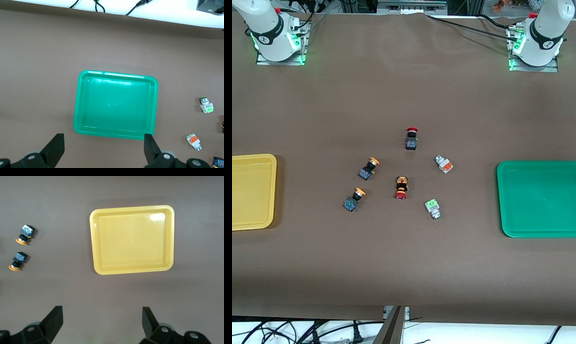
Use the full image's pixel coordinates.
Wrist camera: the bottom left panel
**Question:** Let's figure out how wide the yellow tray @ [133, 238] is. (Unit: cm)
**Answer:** 33.4

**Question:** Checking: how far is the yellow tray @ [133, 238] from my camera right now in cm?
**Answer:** 57.0

